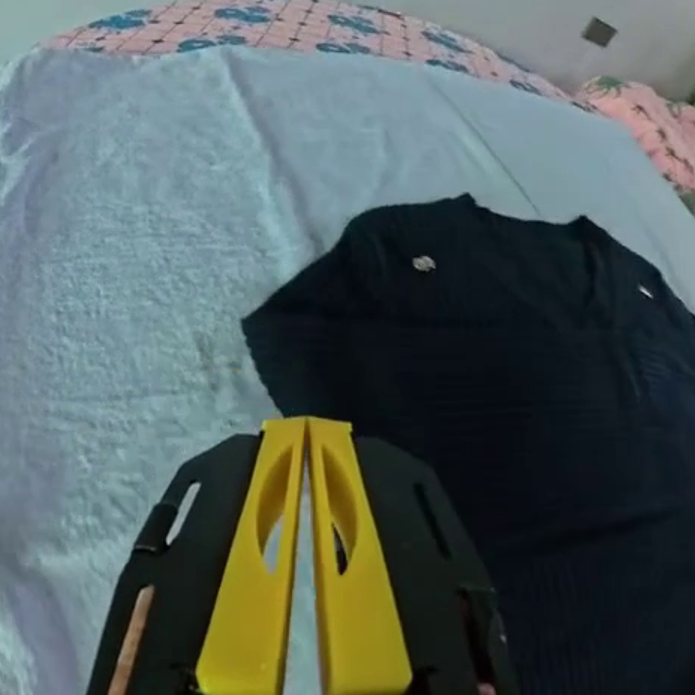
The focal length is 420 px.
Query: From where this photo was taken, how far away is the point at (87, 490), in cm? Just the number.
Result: 19.0
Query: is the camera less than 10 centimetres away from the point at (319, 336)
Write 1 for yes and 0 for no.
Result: 0
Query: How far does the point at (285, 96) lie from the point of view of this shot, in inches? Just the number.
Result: 16.8
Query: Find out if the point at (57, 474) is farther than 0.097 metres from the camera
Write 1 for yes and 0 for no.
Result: 1
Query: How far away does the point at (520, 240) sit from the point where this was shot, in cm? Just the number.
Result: 40.6
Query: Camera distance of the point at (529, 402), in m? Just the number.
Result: 0.288
